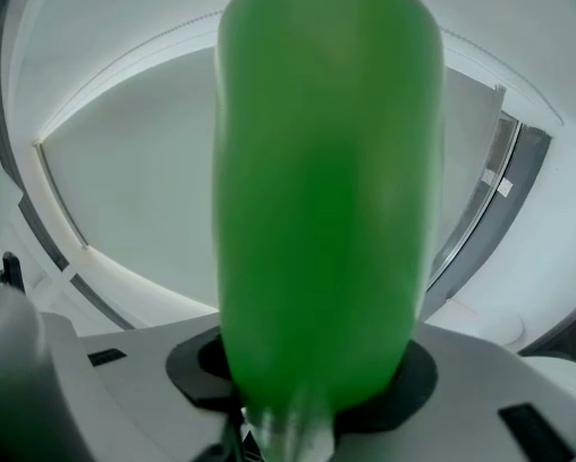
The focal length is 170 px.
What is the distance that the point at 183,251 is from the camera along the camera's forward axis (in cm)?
45.0

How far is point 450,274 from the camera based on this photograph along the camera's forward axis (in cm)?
44.4

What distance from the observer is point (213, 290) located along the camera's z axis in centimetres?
55.1

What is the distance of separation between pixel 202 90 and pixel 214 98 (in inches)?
0.97

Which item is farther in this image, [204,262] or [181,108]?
[204,262]

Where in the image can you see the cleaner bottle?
[325, 177]

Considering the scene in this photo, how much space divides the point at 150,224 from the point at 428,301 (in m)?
1.017

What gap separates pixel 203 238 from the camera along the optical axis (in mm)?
391

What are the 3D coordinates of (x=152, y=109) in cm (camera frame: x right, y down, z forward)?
(-24.5, -21.0, 22.0)

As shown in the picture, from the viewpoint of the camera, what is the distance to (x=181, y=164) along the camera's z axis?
27.9cm

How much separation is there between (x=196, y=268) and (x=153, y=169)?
0.302m

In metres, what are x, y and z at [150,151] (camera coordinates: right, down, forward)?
(-0.279, -0.154, 0.275)

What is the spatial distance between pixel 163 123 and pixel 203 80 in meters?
0.112

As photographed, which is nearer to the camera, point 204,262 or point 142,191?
point 142,191

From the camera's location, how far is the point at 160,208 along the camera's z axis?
0.365 metres

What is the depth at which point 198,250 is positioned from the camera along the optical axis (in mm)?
425

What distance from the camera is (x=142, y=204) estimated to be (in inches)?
14.82
